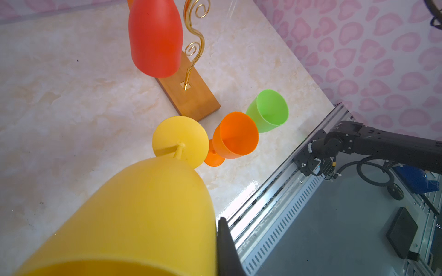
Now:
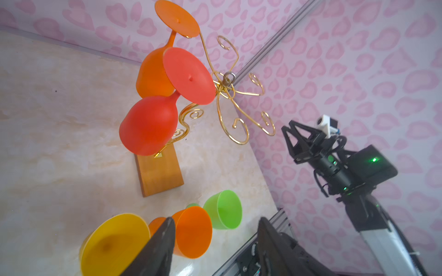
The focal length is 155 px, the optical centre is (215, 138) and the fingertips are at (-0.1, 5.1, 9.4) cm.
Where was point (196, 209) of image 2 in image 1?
[236, 115]
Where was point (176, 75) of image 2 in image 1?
out of view
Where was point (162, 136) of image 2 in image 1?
[169, 40]
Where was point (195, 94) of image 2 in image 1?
out of view
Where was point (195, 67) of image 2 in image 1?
out of view
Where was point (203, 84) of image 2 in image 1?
out of view
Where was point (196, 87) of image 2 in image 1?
out of view
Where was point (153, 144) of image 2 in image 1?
[165, 55]
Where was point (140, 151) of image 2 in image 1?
[157, 71]
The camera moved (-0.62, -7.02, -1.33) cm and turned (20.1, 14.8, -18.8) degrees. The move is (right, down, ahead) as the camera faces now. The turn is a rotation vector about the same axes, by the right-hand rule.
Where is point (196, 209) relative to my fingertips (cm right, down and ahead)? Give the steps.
In image 1: (236, 115)
Lens distortion: small, but non-square pixels can throw off triangulation
Estimated depth: about 32.4 cm
Right of the camera: about -3.9 cm
Down from the camera: about 14.1 cm
Offset = (right, down, depth) - fingertips = (-3.9, 14.1, 32.4) - (-0.1, 5.1, 9.4) = (-3.8, 9.0, 23.0) cm
Between the fingers? no
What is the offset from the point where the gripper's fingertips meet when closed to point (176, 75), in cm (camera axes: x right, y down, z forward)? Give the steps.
In image 1: out of view, so can't triangulate
Estimated depth: about 17.8 cm
Right of the camera: about -4.4 cm
Down from the camera: about -6.8 cm
Offset = (right, down, depth) - fingertips = (-4.4, -6.8, 17.8) - (-0.1, 5.1, 9.4) = (-4.3, -11.9, 8.4) cm
Between the fingers? no
